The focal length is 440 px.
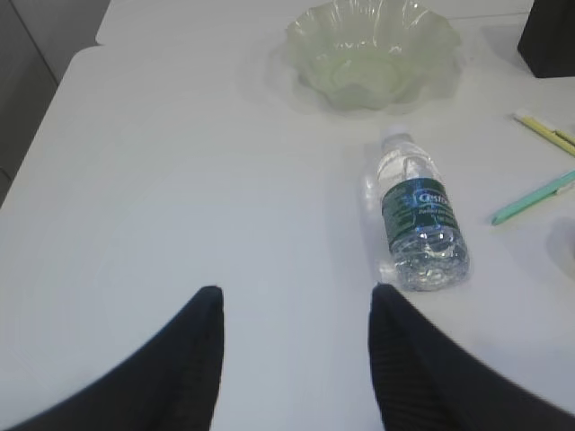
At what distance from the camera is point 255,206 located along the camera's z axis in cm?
46.3

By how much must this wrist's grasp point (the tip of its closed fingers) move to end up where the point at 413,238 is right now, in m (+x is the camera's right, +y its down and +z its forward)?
(0.101, -0.001, 0.243)

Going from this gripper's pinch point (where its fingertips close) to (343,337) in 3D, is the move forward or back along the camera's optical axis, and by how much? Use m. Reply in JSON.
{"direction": "forward", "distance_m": 0.248}

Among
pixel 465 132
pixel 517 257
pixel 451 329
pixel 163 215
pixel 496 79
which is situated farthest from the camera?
pixel 496 79

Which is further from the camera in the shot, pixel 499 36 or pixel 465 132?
pixel 499 36

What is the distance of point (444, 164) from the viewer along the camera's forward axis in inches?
19.08

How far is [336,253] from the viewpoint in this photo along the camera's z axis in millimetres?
420

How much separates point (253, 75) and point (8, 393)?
0.453 meters

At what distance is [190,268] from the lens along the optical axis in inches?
16.52

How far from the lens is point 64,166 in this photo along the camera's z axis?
518 mm

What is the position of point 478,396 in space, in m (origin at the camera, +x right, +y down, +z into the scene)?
(0.030, 0.031, 0.070)

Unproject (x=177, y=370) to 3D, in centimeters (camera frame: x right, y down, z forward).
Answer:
(-2.0, 3.0, 7.9)

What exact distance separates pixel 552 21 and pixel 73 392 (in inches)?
24.87

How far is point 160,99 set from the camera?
0.592m

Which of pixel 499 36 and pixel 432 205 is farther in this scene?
pixel 499 36

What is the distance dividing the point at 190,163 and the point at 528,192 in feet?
1.190

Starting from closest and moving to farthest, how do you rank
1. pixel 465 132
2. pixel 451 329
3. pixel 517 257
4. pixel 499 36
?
pixel 451 329, pixel 517 257, pixel 465 132, pixel 499 36

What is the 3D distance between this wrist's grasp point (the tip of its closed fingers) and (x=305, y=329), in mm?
266

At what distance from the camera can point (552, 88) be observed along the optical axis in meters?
0.555

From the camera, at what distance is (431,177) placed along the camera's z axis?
1.314 feet

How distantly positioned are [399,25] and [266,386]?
0.499 m

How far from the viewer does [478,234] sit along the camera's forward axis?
42.4cm

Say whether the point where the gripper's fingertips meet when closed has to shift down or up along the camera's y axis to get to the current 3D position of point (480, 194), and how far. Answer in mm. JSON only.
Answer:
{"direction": "up", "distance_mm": 38}

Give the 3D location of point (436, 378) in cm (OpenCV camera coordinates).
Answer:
(2.5, 3.0, 7.6)

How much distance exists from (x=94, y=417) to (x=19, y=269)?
43.3 centimetres

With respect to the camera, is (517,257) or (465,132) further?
(465,132)

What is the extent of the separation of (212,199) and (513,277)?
0.981 ft
